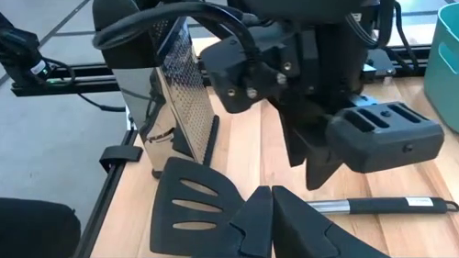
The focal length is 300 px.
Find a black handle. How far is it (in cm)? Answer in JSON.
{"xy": [411, 205], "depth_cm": 33.2}
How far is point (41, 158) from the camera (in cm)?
162.1
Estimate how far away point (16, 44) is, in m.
0.510
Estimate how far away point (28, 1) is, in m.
3.315
